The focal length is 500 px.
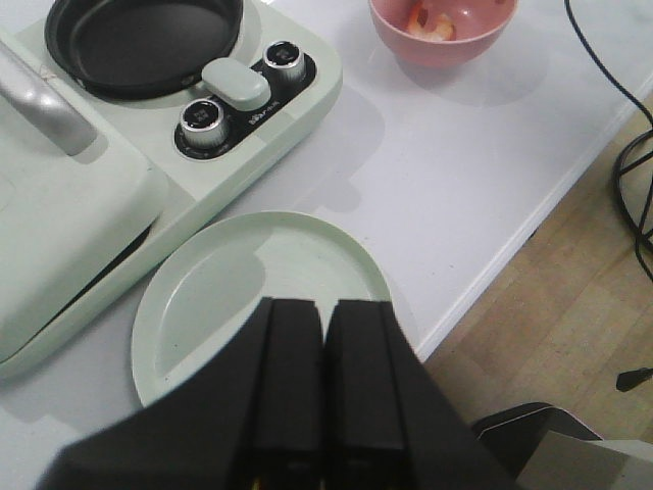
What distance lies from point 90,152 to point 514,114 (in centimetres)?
35.5

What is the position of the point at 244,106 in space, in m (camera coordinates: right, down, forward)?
(-0.057, -0.080, 0.346)

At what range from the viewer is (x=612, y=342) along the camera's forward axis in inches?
46.01

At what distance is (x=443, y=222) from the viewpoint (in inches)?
16.06

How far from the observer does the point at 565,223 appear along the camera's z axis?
4.378 ft

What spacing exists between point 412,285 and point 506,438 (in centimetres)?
74.3

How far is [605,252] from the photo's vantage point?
50.63 inches

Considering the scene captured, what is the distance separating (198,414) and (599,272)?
1382mm

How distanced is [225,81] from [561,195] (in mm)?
283

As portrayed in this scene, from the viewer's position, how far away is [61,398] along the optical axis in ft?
1.153

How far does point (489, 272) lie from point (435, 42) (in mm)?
196

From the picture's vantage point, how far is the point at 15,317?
0.287 metres

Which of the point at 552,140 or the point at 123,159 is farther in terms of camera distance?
the point at 552,140

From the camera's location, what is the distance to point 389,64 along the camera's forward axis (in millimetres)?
496

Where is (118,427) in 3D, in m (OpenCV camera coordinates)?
(-0.028, 0.028, 0.068)

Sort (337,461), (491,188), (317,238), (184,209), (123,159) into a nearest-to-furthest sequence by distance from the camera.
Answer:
(337,461), (123,159), (184,209), (317,238), (491,188)

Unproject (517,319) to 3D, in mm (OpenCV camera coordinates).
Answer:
(456, 232, 1206)

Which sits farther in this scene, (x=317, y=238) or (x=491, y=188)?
(x=491, y=188)

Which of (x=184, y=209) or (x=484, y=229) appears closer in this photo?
(x=184, y=209)

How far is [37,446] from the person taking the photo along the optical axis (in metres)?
0.337

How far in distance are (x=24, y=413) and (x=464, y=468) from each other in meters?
0.374

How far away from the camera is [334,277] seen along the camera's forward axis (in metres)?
0.381

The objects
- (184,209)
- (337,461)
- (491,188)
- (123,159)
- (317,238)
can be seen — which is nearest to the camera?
(337,461)
